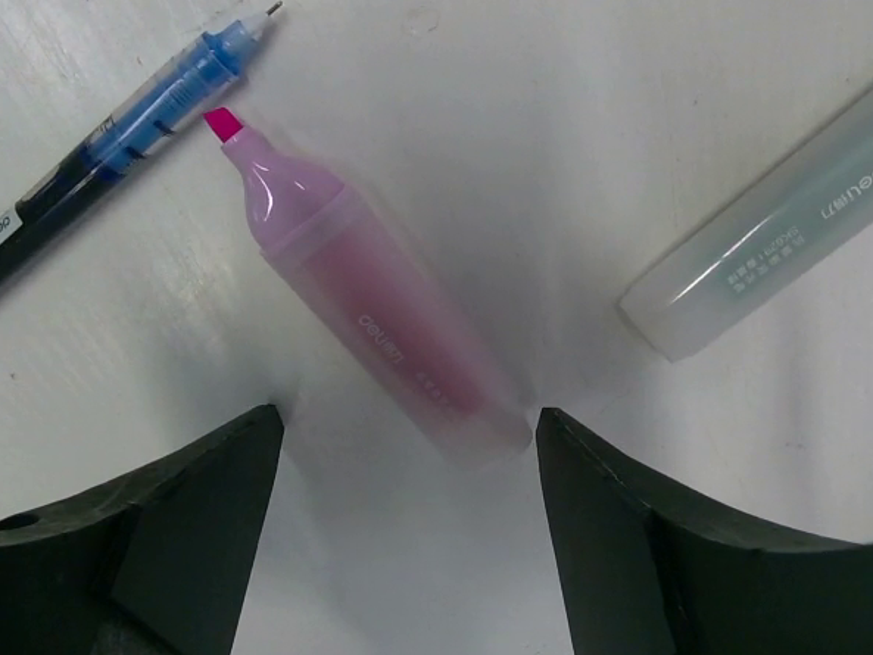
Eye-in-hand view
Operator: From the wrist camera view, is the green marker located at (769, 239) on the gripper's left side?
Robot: No.
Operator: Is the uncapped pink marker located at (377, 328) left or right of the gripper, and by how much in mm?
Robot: Left: 6 millimeters.
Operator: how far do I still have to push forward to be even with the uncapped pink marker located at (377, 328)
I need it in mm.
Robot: 7 millimeters.
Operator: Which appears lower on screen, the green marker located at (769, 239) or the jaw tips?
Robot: The jaw tips.
